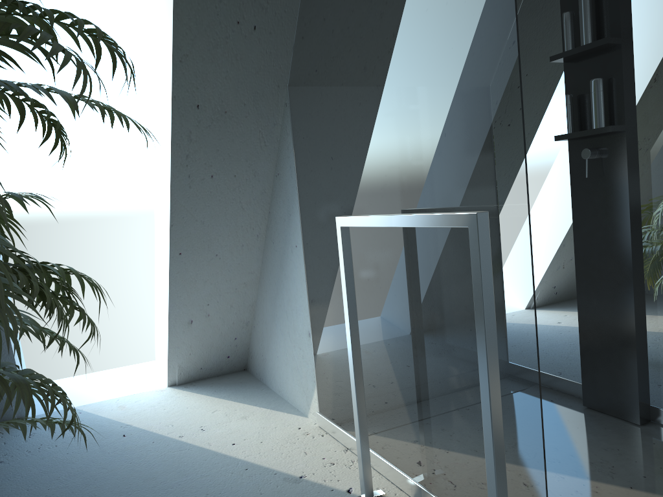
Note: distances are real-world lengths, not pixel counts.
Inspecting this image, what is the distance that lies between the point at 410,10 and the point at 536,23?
1165mm

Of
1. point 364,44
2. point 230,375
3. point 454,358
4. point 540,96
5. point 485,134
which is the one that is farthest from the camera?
point 230,375

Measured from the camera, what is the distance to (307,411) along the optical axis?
8.04ft

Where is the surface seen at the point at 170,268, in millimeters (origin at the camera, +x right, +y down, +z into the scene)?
(-719, 91, 2566)

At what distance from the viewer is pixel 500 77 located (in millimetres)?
1192

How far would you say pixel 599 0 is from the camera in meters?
2.02

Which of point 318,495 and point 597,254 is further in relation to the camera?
point 597,254

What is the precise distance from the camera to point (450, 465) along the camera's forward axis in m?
1.52

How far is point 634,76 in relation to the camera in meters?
2.00

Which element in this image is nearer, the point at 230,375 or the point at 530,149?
the point at 530,149

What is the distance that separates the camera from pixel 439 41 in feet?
4.45

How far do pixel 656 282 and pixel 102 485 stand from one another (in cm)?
206

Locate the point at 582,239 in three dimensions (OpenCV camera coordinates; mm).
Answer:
(965, -36, 2208)

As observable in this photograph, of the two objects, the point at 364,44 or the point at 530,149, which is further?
the point at 530,149

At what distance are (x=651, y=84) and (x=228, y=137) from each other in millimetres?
1527

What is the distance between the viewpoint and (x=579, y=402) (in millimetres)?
2352

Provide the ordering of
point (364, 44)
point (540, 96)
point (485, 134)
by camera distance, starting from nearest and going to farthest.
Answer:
point (485, 134)
point (364, 44)
point (540, 96)

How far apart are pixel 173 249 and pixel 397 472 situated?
134 centimetres

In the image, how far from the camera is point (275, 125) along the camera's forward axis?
2.31m

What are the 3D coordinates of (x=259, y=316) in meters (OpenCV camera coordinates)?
(-0.37, 0.34, 2.91)

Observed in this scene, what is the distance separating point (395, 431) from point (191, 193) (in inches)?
49.3

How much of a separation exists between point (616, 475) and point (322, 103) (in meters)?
1.50

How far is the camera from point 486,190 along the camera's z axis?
127 centimetres
